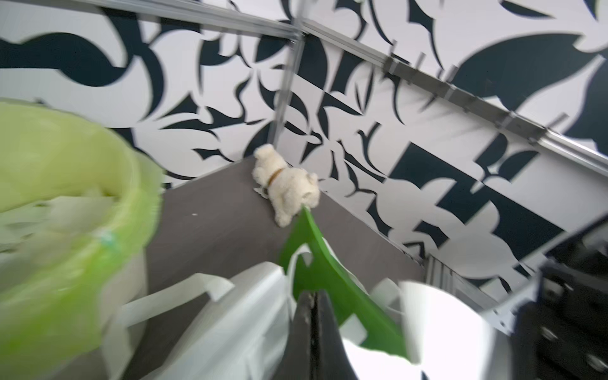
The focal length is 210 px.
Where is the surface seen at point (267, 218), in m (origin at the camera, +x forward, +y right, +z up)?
(0.631, -0.124, -0.100)

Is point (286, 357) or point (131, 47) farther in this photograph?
point (131, 47)

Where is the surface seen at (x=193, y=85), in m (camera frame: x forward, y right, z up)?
(0.539, -0.295, 0.231)

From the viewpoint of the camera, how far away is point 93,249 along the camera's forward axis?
169mm

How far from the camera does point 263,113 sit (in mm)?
824

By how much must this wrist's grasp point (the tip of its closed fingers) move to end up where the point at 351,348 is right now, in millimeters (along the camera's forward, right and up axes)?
(31, 24, -42)

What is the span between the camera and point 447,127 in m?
0.586

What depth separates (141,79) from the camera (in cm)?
44.1

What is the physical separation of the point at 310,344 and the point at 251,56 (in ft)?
2.356

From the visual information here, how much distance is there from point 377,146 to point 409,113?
0.131 meters

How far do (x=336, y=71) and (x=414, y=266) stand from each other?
640 millimetres

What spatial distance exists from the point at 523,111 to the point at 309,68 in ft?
1.955

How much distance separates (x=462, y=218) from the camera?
0.648 metres

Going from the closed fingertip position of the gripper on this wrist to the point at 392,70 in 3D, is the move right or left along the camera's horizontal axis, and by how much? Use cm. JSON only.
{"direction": "right", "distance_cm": 22.5}

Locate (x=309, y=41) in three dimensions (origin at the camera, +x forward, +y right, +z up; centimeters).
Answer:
(70.7, -0.2, 44.1)

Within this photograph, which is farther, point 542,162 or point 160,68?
point 542,162

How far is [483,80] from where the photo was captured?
513 millimetres

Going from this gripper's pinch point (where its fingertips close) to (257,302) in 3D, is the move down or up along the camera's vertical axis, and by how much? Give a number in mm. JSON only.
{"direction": "down", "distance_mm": 67}

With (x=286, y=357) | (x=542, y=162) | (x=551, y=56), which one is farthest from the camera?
(x=542, y=162)

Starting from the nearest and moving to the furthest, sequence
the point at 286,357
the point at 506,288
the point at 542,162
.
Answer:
1. the point at 286,357
2. the point at 542,162
3. the point at 506,288

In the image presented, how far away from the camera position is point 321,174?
87.5cm

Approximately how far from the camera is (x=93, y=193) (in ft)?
0.992

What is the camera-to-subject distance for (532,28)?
1.459ft

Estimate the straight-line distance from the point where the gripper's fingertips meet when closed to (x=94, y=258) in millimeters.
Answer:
187

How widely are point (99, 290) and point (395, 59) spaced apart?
0.687 metres

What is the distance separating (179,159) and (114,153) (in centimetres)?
39.0

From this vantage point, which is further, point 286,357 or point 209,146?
point 209,146
